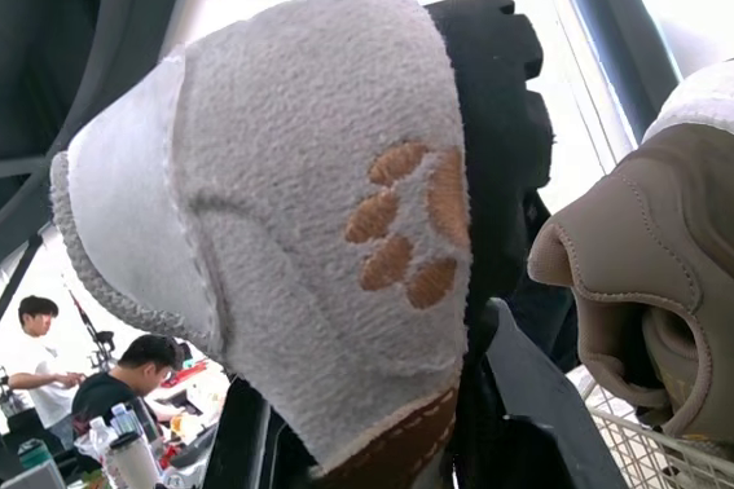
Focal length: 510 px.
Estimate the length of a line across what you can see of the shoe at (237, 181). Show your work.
Physical size ~ 6.3 cm
Edges: (86, 126), (514, 283)
Size in pixels = sqrt((514 - 86)**2 + (283 - 126)**2) = 456 px
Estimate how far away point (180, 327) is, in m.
0.065
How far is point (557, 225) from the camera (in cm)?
19.4
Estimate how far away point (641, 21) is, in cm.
106.5
